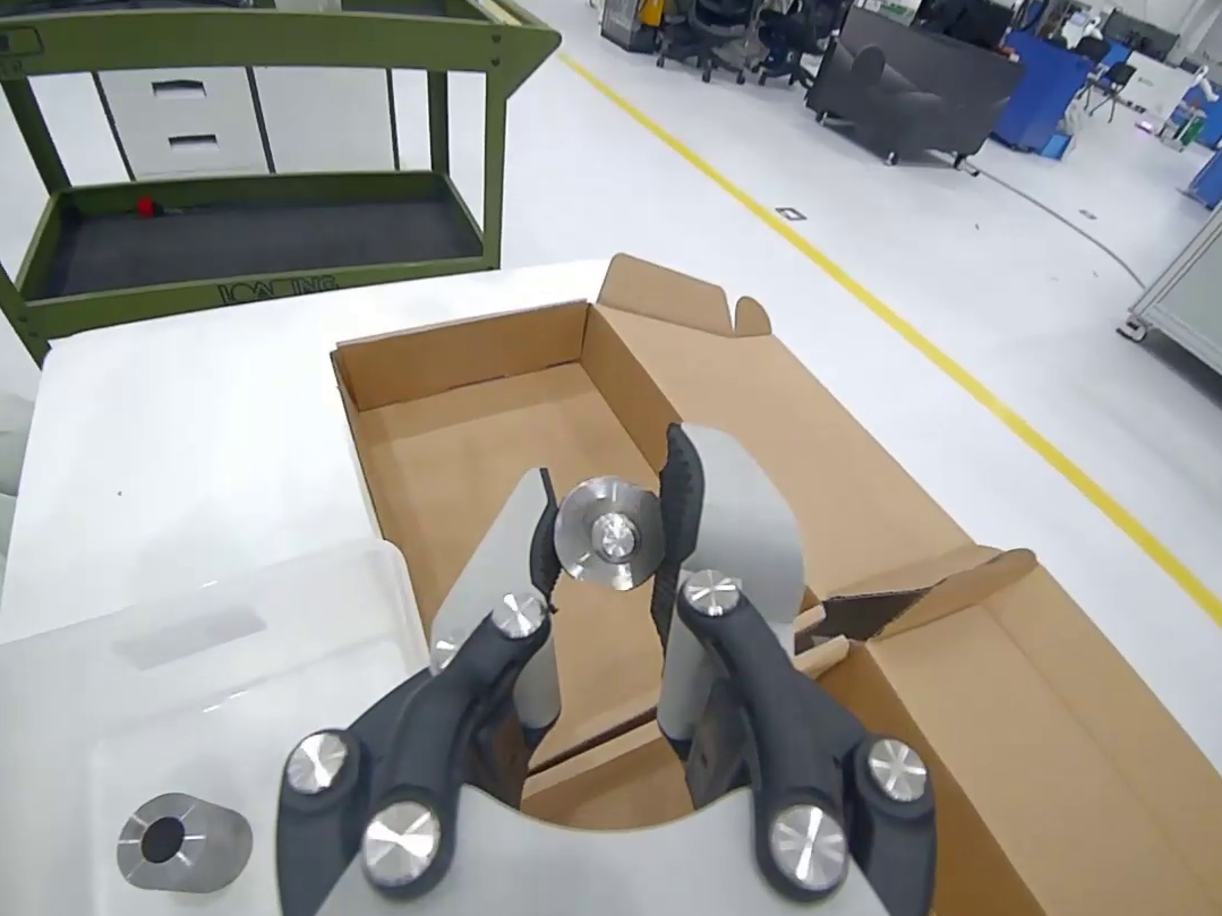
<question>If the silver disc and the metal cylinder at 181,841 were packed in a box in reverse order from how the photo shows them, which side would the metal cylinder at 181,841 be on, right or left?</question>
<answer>right</answer>
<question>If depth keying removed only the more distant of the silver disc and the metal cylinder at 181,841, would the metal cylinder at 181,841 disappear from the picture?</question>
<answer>yes</answer>
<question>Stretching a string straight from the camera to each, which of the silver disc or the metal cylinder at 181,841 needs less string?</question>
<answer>the silver disc</answer>
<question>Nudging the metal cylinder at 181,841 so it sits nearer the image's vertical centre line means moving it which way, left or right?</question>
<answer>right</answer>
